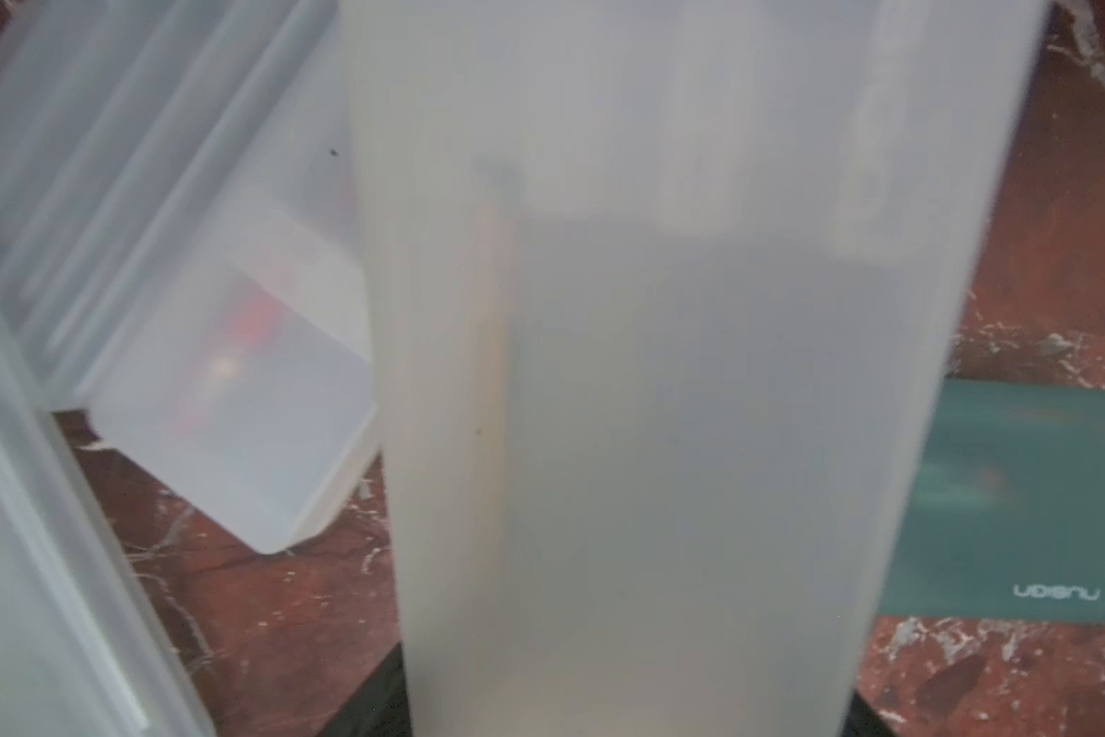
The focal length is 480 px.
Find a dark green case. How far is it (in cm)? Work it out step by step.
Location: (1014, 539)
Endpoints: (1003, 618), (1019, 385)
Apparent size = sqrt((1019 - 1003)^2 + (618 - 385)^2) = 234 px
Physical size: about 6.8 cm
Distance = focal length * physical size / apparent size = 480 * 6.8 / 234 = 13.9 cm
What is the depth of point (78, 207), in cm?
15.5
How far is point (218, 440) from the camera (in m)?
0.142
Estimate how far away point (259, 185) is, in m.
0.139
